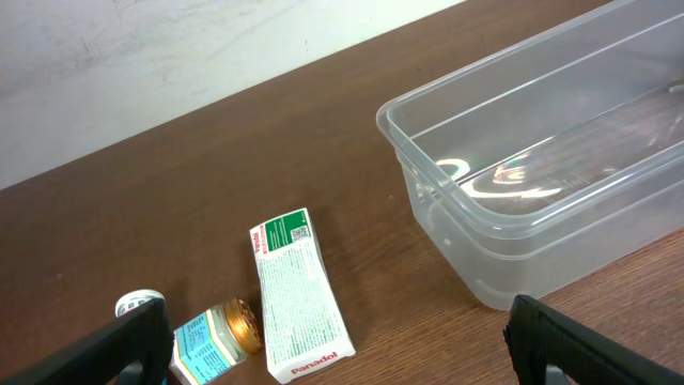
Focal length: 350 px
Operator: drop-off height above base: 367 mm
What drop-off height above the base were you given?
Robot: The drop-off height above the base is 367 mm.
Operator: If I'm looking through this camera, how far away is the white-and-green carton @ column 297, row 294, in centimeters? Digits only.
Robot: 22.7
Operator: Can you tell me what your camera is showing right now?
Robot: A Panadol box, a small gold-capped jar and a partly hidden white-topped item are near an empty clear plastic container on a brown surface, with two black gripper fingers at the bottom edge.
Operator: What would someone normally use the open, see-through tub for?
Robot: Storing or holding things
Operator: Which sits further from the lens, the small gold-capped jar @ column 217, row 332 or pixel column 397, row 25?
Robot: pixel column 397, row 25
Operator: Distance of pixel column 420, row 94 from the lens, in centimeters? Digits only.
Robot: 23.4
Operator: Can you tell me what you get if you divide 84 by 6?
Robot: Dividing 84 by 6 gives 14.
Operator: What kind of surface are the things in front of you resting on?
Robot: A dark brown wood-look surface
